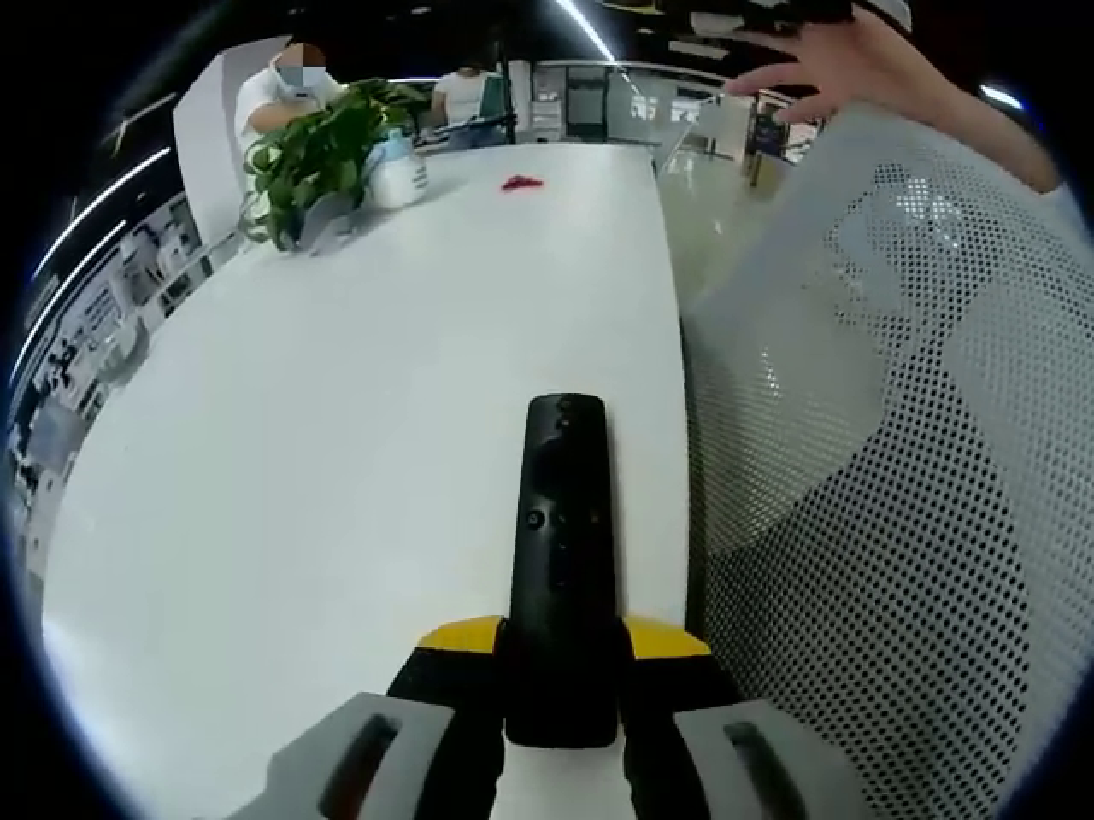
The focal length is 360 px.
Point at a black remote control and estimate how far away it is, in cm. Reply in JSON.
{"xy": [564, 639], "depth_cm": 9.9}
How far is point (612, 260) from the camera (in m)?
0.30
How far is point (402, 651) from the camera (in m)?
0.11
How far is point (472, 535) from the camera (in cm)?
14.7
